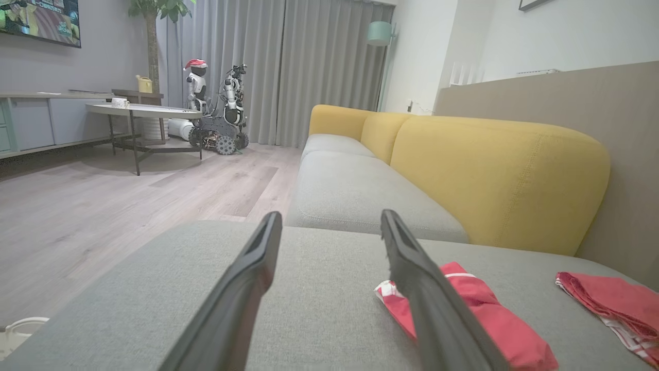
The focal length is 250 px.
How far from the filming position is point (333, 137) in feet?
8.587

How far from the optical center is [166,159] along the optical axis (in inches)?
87.19

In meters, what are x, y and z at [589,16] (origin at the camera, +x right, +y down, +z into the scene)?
(1.170, -0.814, 1.039)

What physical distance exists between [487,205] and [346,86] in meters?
3.263

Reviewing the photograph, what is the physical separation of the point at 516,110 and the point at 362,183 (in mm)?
786

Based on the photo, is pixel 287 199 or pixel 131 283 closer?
pixel 131 283

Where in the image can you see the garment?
(478, 309)

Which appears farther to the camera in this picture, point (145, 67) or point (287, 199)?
point (145, 67)

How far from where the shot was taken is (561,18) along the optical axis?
46.41 inches

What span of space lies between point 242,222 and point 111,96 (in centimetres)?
243.3

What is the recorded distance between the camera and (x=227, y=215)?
140.2 cm

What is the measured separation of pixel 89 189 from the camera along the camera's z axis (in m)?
1.449

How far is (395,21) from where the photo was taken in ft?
10.604

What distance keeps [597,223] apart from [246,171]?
2.198 m

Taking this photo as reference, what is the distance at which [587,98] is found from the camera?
31.18 inches

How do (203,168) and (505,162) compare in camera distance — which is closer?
(505,162)

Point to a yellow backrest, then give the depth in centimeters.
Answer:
[495,175], 75.3 centimeters

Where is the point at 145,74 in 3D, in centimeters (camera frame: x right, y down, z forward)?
(-215.7, -143.6, 288.0)

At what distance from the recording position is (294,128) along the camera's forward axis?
3728 millimetres
